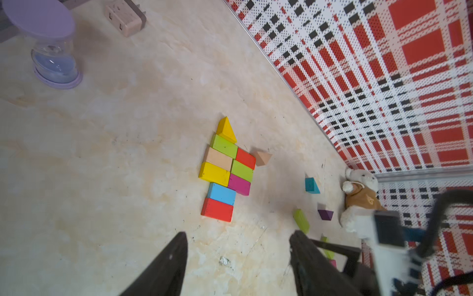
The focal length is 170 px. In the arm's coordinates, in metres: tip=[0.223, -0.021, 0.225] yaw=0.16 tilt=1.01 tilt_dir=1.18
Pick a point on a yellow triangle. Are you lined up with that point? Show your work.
Yellow triangle: at (225, 129)
Where the gripper would land if lowered straight down: (148, 221)
Offset right in the picture ≈ 0.113 m
Offset up in the picture ≈ 0.163 m
Picture right, in the arm's axes = (cos(yaw), sin(yaw)) = (cos(0.16), sin(0.16)) = (0.987, 0.159)
Picture up, in the arm's axes = (-sin(yaw), cos(yaw)) = (-0.159, 0.987)
Move = offset right * picture right + offset up * picture up = 0.113 * (0.987, 0.159) + 0.163 * (-0.159, 0.987) = (0.086, 0.179) m
Target = tip + move = (0.223, -0.021) + (0.086, 0.179) = (0.309, 0.158) m
Distance to move = sqrt(0.086^2 + 0.179^2) = 0.199 m
Lined up (within 0.02 m)? 0.199 >= 0.02, so no
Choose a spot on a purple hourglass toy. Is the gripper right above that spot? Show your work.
Purple hourglass toy: at (51, 50)
Where the gripper would land if lowered straight down: (148, 221)
Offset right in the picture ≈ -0.131 m
Offset up in the picture ≈ 0.159 m
Picture right, in the arm's axes = (cos(yaw), sin(yaw)) = (cos(0.16), sin(0.16)) = (0.987, 0.159)
Picture up, in the arm's axes = (-sin(yaw), cos(yaw)) = (-0.159, 0.987)
Move = offset right * picture right + offset up * picture up = -0.131 * (0.987, 0.159) + 0.159 * (-0.159, 0.987) = (-0.155, 0.136) m
Target = tip + move = (0.223, -0.021) + (-0.155, 0.136) = (0.068, 0.115) m
Distance to move = sqrt((-0.155)^2 + 0.136^2) = 0.206 m
Lined up (within 0.02 m)? 0.206 >= 0.02, so no
